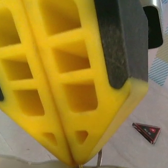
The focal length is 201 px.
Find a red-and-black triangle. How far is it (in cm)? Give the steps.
Location: (146, 132)
Opposite edges: (132, 126), (157, 136)
Apparent size = √((157 − 132)² + (136 − 126)²) = 27 px
Real size ≈ 5.7 cm
Depth = focal length × real size ÷ apparent size = 201 × 5.7 ÷ 27 = 42.4 cm
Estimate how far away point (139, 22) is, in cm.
6.3
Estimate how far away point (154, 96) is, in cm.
62.4
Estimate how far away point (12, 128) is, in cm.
35.5
